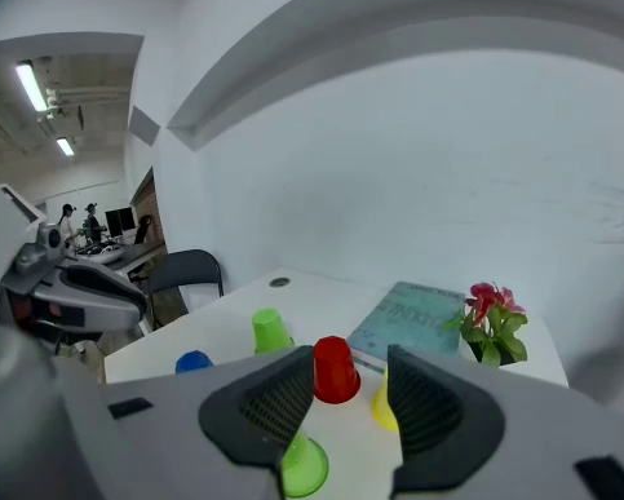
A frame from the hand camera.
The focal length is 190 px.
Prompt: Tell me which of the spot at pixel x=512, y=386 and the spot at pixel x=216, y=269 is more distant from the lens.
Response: The spot at pixel x=216, y=269

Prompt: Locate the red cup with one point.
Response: x=335, y=368

